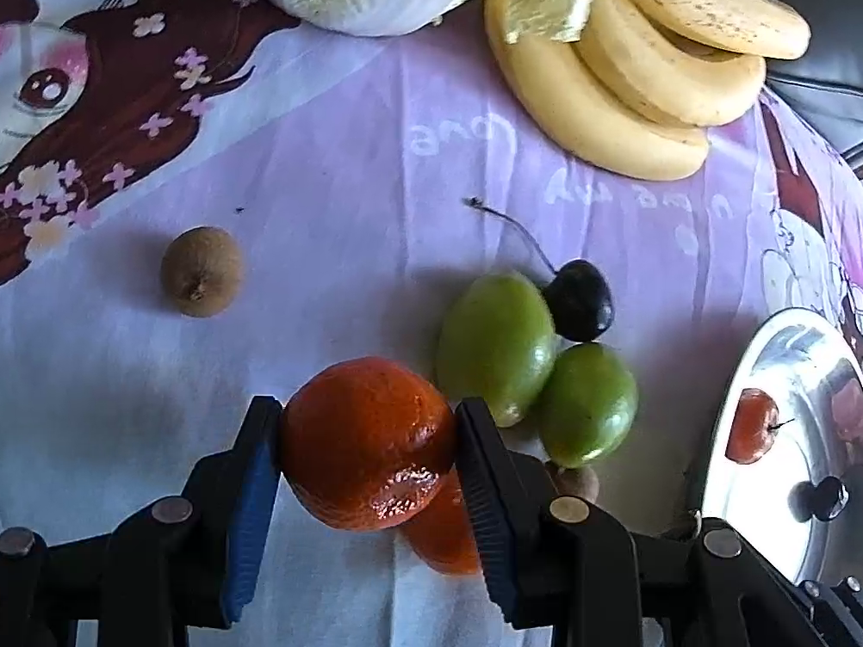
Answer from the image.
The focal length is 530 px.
Operator: Measuring how far the orange tangerine at (x=356, y=426) is from the brown longan, with the tape's end hooked on the orange tangerine at (x=356, y=426), which way does the tape run across the photo: left or right?
Robot: left
Operator: To increase the gap between the brown longan and the orange tangerine at (x=356, y=426) by moving only the brown longan, do I sweep it right or left in the image?
Robot: left
